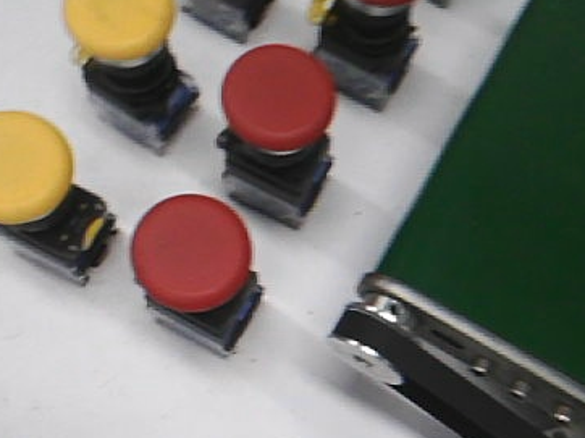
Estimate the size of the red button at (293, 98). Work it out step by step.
Actual size ≈ 3.7 cm
Edges: (222, 98), (335, 98)
Size in pixels = 335 - 222 = 113 px
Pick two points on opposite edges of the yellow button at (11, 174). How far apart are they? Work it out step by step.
Actual size ≈ 3.7 cm
Edges: (11, 112), (11, 223)
Size in pixels = 223 - 112 = 111 px
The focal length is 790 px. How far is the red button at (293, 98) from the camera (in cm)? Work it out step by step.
Distance from the camera = focal length · actual size / size in pixels = 790 · 3.7 / 113 = 25.9 cm
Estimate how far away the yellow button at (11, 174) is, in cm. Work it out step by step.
Distance from the camera = focal length · actual size / size in pixels = 790 · 3.7 / 111 = 26.3 cm
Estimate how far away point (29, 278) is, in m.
0.32
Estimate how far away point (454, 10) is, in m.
0.35
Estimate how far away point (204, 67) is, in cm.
34.4
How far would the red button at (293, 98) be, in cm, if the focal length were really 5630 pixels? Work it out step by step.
Distance from the camera = focal length · actual size / size in pixels = 5630 · 3.7 / 113 = 184.3 cm
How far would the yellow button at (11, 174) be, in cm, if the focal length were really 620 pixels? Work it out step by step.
Distance from the camera = focal length · actual size / size in pixels = 620 · 3.7 / 111 = 20.7 cm
